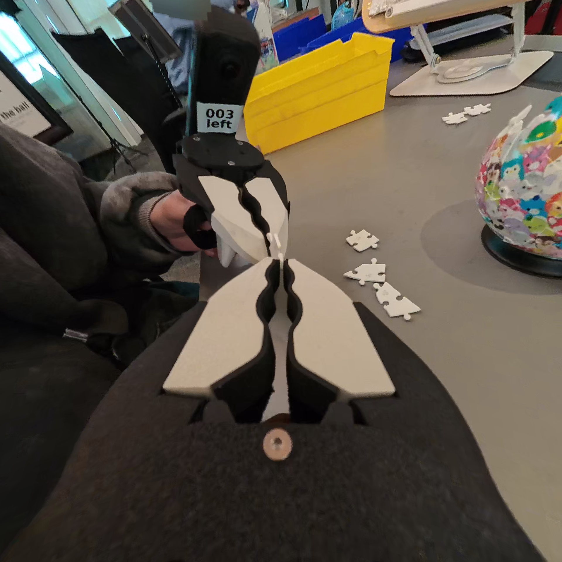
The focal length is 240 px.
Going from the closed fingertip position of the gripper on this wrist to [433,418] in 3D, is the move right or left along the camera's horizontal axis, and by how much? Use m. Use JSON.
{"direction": "right", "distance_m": 0.038}

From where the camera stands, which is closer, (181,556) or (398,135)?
(181,556)

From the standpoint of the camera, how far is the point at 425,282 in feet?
0.735

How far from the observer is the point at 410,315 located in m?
0.209

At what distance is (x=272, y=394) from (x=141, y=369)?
0.156 meters

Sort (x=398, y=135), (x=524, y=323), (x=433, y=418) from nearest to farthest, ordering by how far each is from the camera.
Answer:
(x=433, y=418), (x=524, y=323), (x=398, y=135)

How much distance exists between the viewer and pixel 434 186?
30.0 cm

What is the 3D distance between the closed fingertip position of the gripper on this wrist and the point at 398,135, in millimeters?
408

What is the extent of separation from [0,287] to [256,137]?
46.0 cm

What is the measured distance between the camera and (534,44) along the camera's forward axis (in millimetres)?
463

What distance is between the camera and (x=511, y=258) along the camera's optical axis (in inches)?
8.17

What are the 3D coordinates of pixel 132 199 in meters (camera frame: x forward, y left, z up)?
(0.299, 0.188, 0.104)

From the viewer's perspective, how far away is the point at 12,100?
1.412 ft

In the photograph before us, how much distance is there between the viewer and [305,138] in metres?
0.506

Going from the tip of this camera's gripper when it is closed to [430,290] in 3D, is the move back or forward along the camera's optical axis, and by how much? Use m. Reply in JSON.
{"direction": "forward", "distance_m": 0.075}

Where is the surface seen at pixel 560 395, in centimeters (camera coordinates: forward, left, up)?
(14.9, -17.6, -7.3)

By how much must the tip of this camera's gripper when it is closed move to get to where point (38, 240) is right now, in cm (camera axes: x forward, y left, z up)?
(10.7, 25.7, 3.2)

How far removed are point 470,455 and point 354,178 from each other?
0.378m

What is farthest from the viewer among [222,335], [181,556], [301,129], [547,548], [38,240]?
[301,129]

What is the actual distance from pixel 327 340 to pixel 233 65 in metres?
0.205

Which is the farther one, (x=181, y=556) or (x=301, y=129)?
(x=301, y=129)

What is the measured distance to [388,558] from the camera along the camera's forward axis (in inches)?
1.44

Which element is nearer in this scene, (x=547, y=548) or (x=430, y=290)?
(x=547, y=548)

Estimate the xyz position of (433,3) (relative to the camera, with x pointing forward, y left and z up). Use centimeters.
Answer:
(35.6, -22.9, 41.8)

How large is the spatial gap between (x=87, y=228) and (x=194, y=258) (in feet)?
4.215

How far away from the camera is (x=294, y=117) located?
18.50 inches

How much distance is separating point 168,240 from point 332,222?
8.49 inches
